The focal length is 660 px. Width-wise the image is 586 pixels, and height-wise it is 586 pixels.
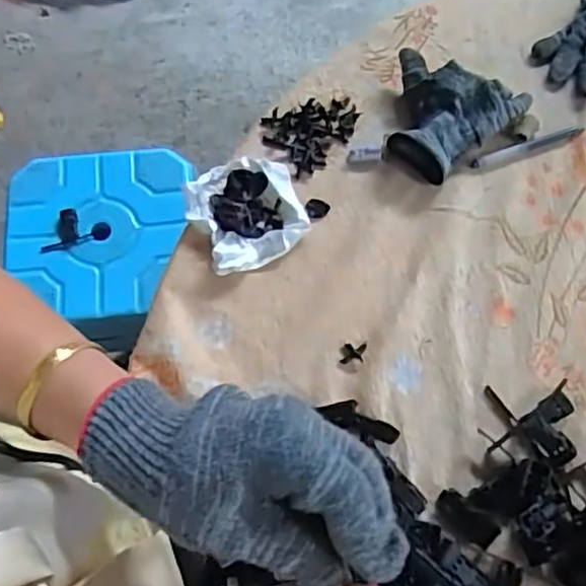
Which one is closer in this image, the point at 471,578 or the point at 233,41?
the point at 471,578

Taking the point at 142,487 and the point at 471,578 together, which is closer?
the point at 142,487

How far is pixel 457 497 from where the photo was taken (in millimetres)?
511

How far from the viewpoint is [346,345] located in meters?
0.561

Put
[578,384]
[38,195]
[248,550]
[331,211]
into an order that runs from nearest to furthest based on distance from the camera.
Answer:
[248,550] < [578,384] < [331,211] < [38,195]

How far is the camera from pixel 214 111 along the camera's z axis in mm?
1691

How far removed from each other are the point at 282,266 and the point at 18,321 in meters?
0.277

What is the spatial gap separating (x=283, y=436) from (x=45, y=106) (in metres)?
1.644

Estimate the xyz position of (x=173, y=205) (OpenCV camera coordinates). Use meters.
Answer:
(-0.170, -0.126, 0.938)

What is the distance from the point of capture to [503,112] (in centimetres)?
61.7

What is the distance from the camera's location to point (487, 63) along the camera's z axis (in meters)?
0.658

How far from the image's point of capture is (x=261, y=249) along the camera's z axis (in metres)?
0.589

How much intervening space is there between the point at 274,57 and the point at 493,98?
1182 millimetres

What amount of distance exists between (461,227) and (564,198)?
0.109 metres

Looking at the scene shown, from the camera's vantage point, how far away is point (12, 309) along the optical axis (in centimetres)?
35.2

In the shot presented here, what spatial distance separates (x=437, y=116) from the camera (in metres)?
0.618

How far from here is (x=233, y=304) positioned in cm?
57.5

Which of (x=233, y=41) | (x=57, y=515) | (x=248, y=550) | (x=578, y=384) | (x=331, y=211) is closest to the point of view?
(x=248, y=550)

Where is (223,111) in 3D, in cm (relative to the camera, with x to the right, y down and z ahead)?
(-18.0, -47.2, 168.7)

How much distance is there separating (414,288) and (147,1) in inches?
62.23

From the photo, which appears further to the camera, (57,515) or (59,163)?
(59,163)

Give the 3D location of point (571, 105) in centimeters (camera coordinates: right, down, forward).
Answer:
(28.4, -19.1, 65.7)

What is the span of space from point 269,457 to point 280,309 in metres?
0.301
